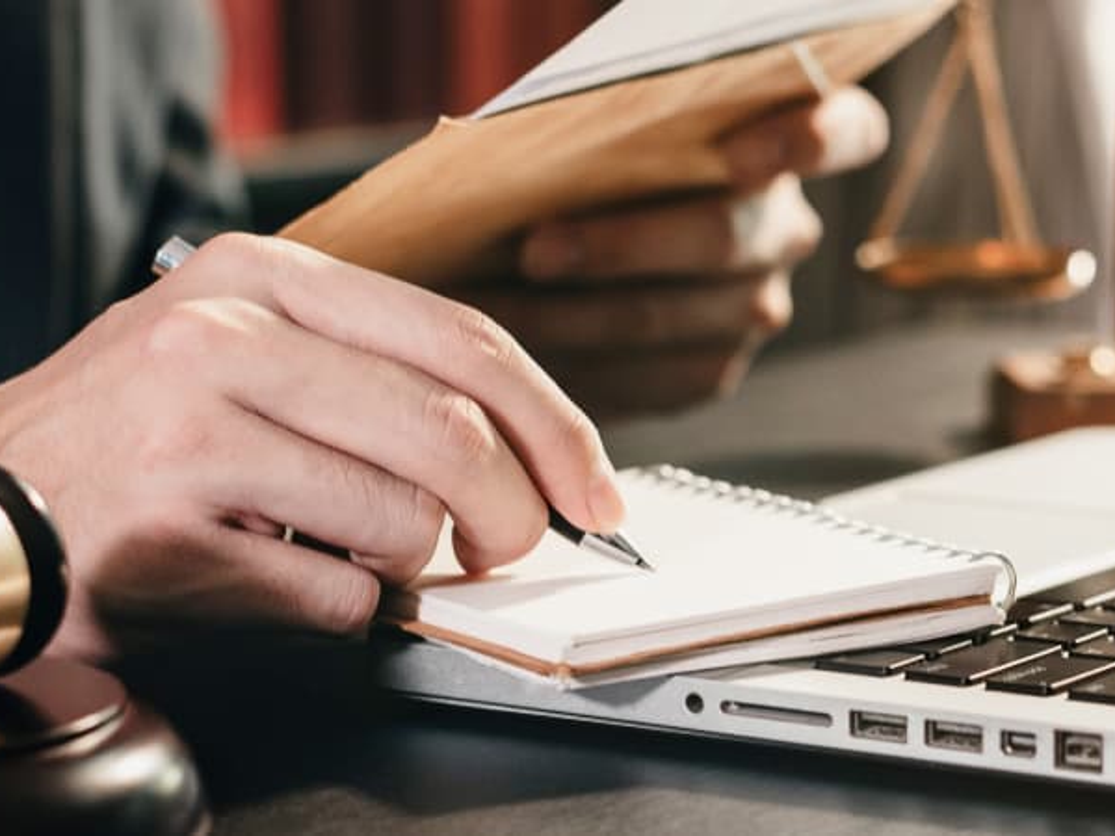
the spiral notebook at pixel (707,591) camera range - 78.3 centimeters.
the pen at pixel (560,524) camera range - 81.7 centimeters.
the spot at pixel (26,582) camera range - 69.8 centimeters.
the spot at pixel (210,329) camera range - 79.8 centimeters.
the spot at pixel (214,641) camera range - 84.1 centimeters.
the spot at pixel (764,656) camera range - 77.1 centimeters.
